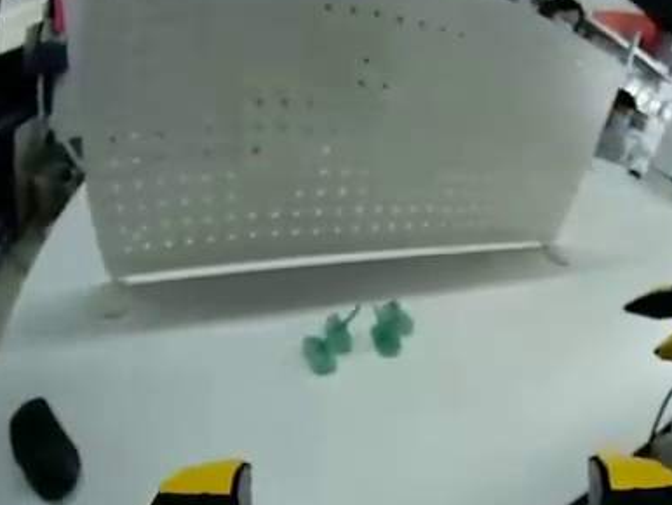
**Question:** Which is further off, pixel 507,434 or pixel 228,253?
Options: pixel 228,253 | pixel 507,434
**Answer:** pixel 228,253

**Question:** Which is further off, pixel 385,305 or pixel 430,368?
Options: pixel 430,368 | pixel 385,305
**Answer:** pixel 385,305

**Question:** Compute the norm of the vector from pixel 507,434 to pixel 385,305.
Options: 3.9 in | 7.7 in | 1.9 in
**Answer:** 7.7 in

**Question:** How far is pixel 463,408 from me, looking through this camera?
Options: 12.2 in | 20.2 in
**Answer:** 12.2 in

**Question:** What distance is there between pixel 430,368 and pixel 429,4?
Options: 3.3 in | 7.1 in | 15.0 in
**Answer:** 15.0 in

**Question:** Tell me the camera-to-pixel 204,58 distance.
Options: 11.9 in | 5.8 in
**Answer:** 11.9 in

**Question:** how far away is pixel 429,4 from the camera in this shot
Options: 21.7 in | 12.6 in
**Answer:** 12.6 in

